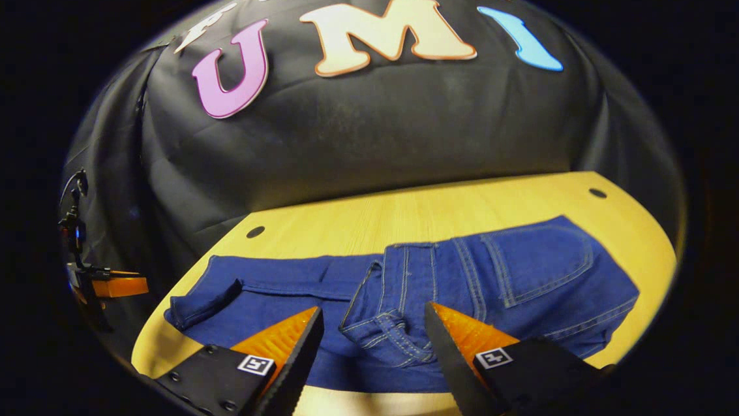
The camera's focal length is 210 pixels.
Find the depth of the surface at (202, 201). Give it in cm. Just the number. 60.1
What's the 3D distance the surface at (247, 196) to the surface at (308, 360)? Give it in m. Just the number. 0.622
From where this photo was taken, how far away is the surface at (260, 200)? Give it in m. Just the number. 0.584
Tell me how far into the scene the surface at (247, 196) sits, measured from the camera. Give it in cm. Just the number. 57.9
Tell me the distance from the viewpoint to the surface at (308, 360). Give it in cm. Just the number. 8.5
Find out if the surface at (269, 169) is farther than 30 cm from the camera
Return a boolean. true
